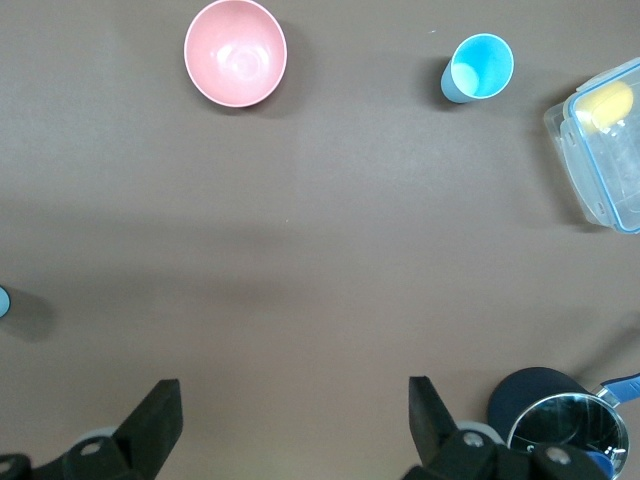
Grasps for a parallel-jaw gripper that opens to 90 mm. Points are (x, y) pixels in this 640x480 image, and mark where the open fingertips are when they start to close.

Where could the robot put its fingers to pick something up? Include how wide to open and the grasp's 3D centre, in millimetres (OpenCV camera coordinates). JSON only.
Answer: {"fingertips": [[441, 71], [473, 108]], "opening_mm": 66, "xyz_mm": [180, -202, 514]}

